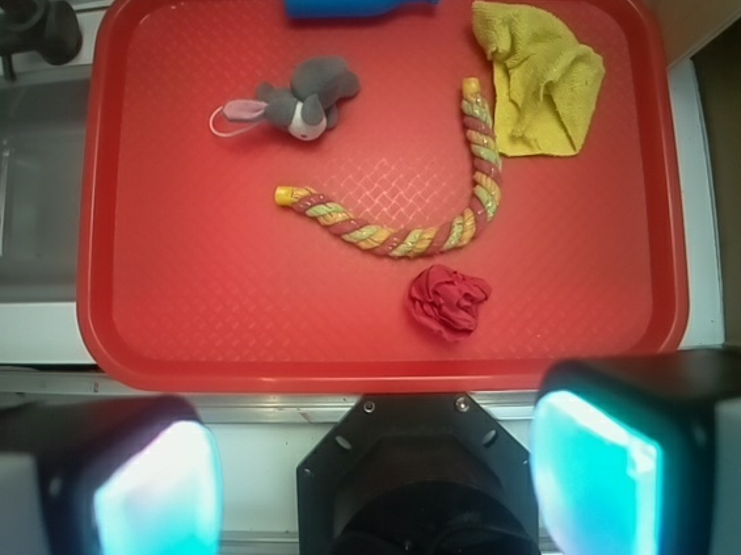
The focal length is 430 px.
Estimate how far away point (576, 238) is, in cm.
29.8
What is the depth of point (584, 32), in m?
0.314
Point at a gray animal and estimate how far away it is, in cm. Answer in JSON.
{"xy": [298, 100], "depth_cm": 27.5}
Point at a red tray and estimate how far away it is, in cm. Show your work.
Location: (180, 306)
Edges: (83, 180), (676, 174)
Size in the image = sqrt((676 - 83)**2 + (180 - 174)**2) = 593 px
True size ~ 41.0 cm
Distance = focal length * true size / size in the image = 430 * 41.0 / 593 = 29.7 cm
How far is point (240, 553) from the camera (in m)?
0.275
